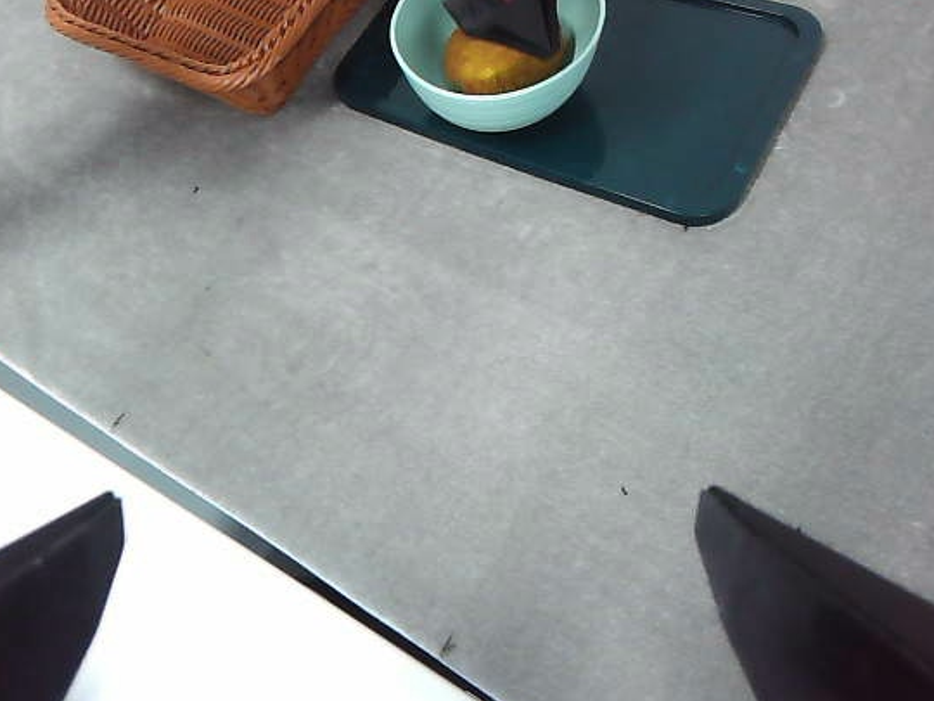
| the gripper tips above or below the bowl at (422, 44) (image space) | Below. |
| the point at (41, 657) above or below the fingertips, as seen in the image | Below. |
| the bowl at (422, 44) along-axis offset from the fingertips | 15.3 inches. |
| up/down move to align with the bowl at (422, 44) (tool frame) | Up: 2.4 inches. |
